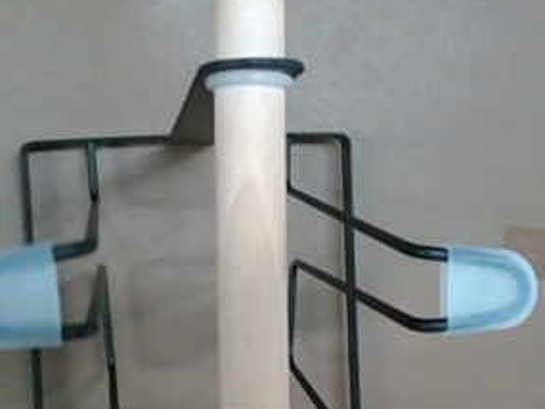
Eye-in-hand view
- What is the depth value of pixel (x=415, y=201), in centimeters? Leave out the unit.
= 33.2
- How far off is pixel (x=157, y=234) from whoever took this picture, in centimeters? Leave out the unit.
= 31.1
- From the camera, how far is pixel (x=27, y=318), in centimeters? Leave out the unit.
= 15.7
